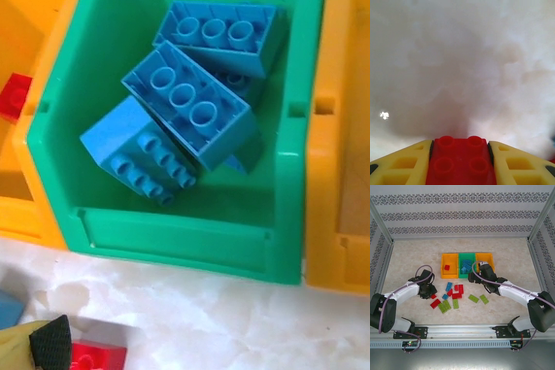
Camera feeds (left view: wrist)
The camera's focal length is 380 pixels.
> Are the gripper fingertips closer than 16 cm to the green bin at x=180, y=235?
Yes.
